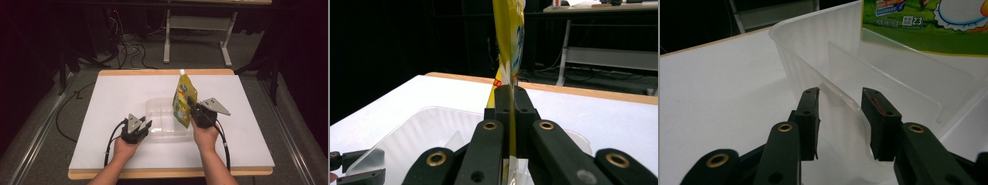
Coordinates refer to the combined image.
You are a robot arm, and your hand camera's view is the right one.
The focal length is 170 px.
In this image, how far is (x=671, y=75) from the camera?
25.8cm

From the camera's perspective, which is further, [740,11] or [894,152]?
[740,11]

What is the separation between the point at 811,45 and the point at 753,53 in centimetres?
15.9

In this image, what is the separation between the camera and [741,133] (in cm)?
17.6

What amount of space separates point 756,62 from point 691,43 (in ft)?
4.664

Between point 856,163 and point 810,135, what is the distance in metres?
0.062

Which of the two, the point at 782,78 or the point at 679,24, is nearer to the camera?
the point at 782,78

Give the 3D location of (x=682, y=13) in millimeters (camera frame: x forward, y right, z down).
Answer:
(1165, -987, -555)

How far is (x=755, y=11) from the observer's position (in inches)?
57.93

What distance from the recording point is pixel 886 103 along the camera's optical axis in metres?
0.082

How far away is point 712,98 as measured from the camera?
0.217 metres

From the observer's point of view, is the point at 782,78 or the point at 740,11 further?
the point at 740,11

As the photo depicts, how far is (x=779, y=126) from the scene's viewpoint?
0.230 ft

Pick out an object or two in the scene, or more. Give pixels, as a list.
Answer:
- thin divider (876, 73)
- pouch (931, 26)

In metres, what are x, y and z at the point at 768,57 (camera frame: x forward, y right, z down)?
(0.288, -0.095, -0.061)

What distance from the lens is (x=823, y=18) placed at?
176mm

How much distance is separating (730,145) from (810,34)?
0.140m

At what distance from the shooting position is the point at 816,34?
0.597ft
